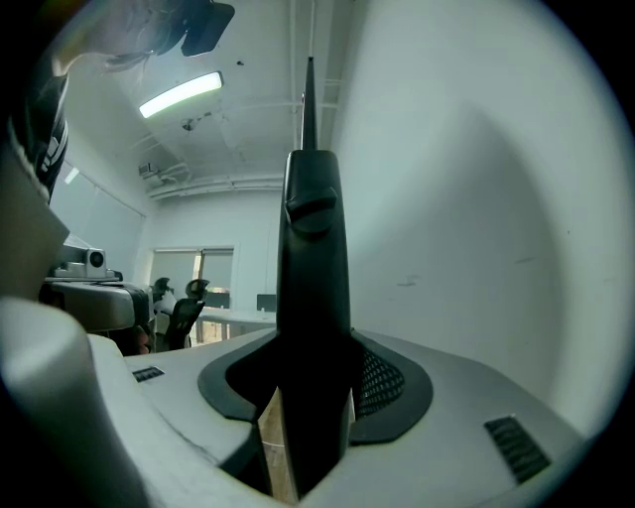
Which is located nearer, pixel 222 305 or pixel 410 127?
pixel 410 127

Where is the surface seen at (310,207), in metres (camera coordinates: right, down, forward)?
(-0.005, -0.027, 0.090)

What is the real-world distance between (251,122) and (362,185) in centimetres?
196.9

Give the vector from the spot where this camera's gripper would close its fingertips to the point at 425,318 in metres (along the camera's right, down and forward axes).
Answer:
(0.301, 0.132, 0.236)

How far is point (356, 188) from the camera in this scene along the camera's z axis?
95.3 cm

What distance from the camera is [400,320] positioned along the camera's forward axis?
449 millimetres

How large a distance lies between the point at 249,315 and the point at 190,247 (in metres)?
1.50

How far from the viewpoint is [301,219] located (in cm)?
9.0

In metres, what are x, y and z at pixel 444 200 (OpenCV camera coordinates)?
(0.311, -0.127, 0.298)

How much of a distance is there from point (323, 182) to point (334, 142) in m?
2.11

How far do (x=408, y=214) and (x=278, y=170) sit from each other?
2.44m

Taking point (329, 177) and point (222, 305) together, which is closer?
point (329, 177)

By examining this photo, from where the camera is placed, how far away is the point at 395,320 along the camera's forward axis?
1.561 feet

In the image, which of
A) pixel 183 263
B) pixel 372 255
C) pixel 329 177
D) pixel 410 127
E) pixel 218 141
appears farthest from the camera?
pixel 183 263

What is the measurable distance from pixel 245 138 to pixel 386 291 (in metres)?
2.63

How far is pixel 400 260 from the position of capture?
0.48 m

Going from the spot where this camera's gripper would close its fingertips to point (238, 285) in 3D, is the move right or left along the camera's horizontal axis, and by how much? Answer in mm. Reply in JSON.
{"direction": "left", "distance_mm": 1117}

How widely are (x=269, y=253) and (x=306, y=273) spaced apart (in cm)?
210.5

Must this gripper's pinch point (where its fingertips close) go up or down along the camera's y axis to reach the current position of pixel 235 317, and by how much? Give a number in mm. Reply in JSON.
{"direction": "down", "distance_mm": 806}

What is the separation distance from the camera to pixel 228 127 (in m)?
1.58

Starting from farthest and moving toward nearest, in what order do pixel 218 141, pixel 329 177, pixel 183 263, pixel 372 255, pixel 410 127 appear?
pixel 183 263, pixel 218 141, pixel 372 255, pixel 410 127, pixel 329 177

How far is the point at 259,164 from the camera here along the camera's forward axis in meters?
2.28

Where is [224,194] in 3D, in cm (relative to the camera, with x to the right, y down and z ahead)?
(-159.5, -97.4, 223.3)

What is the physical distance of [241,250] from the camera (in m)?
2.07

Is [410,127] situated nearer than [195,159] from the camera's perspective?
Yes

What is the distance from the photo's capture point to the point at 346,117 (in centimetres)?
110.3

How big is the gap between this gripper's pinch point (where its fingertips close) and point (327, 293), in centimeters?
3.7
